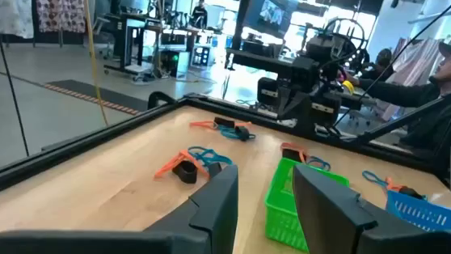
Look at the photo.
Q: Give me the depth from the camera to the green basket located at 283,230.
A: 32.4 cm.
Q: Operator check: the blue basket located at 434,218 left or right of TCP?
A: Right.
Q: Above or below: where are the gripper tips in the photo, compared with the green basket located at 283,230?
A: Above.
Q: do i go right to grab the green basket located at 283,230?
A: Yes.
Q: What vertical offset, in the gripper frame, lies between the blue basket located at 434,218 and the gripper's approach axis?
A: Down by 20.2 cm.
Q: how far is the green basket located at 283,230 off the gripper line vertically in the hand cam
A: Down by 16.5 cm.
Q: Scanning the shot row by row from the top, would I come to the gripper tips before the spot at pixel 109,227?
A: Yes.
